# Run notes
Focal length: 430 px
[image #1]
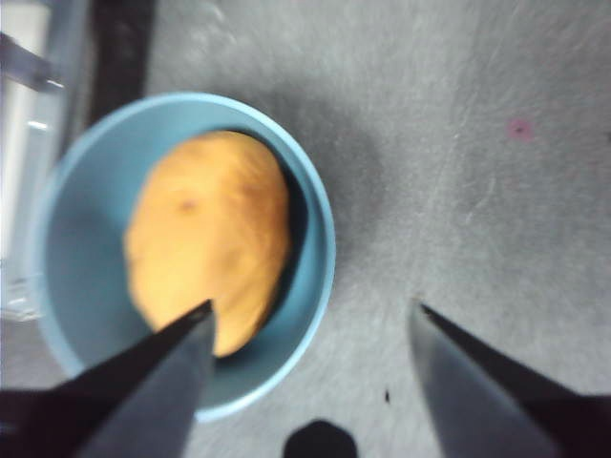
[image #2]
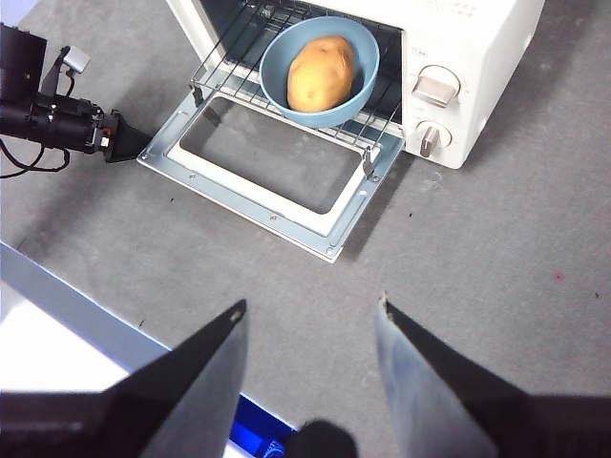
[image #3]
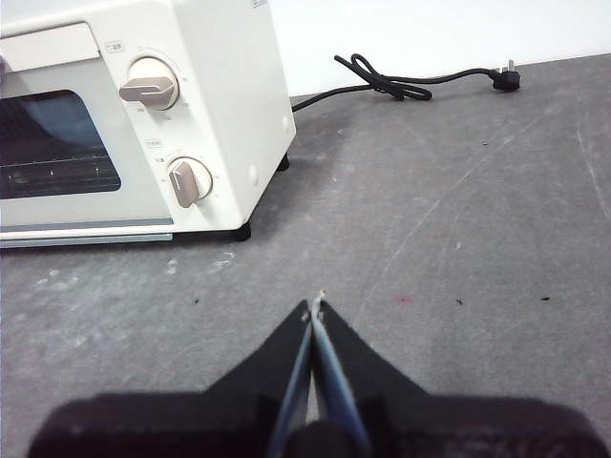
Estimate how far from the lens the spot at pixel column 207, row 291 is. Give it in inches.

around 13.6 in

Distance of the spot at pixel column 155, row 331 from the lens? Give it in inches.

around 12.5 in

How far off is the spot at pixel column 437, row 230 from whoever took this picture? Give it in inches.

around 14.1 in

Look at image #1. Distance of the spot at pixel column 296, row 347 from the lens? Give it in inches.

around 6.1 in

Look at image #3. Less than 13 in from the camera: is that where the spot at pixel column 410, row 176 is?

no

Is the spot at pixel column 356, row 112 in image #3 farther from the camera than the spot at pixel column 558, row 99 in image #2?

yes

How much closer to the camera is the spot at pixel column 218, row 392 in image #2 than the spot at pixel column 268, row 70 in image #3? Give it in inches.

13.1 in

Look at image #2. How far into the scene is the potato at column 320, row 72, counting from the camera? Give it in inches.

around 16.3 in

